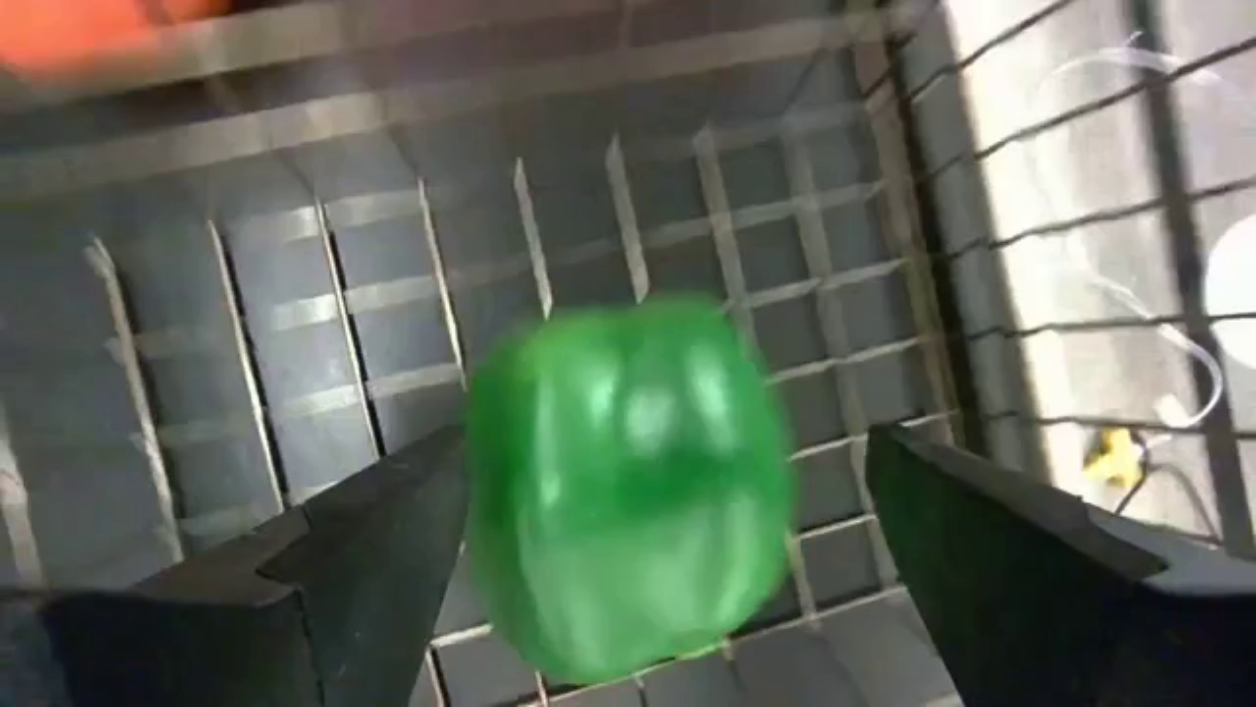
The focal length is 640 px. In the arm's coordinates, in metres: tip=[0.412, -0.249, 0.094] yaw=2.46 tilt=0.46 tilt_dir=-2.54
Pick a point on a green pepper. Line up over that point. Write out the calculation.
Green pepper: pixel (634, 488)
Going straight down, the gripper lands at: (669, 452)
Offset right in the picture: about -0.007 m
Offset up in the picture: about -0.007 m
Picture right, in the arm's axes = (cos(yaw), sin(yaw)) = (cos(2.46), sin(2.46)) = (-0.777, 0.630)
Picture up, in the arm's axes = (-sin(yaw), cos(yaw)) = (-0.630, -0.777)
Move = offset right * picture right + offset up * picture up = -0.007 * (-0.777, 0.630) + (-0.007) * (-0.630, -0.777) = (0.010, 0.001) m
Goal = tip + move = (0.412, -0.249) + (0.010, 0.001) = (0.422, -0.248) m
Distance to move = sqrt(0.010^2 + 0.001^2) = 0.010 m
Already lined up (within 0.02 m)? 0.010 < 0.02, so yes
